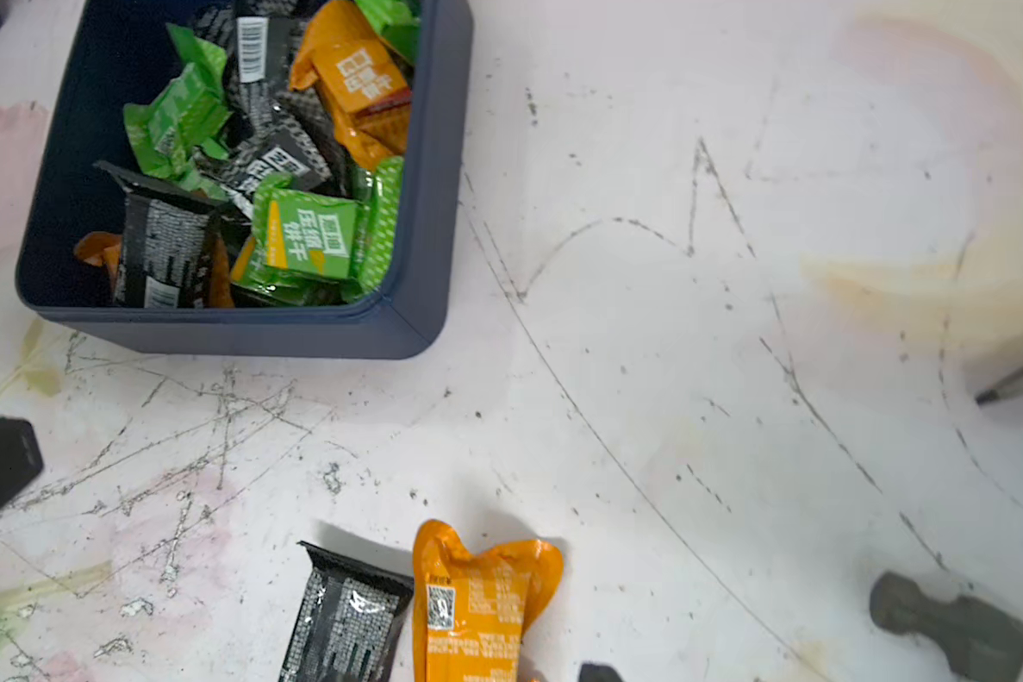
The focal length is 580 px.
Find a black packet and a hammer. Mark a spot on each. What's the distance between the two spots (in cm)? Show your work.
Black packet: pixel (351, 616), depth ~ 22.9 cm
Hammer: pixel (982, 638), depth ~ 17.6 cm
Offset in the image plane ~ 20.2 cm
Depth offset = 22.9 - 17.6 = 5.3 cm
Distance = sqrt(offset in the image plane**2 + depth offset**2) = sqrt(20.2**2 + 5.3**2) = 20.9 cm
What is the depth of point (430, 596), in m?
0.21
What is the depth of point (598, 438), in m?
0.23
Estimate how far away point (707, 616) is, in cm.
21.0
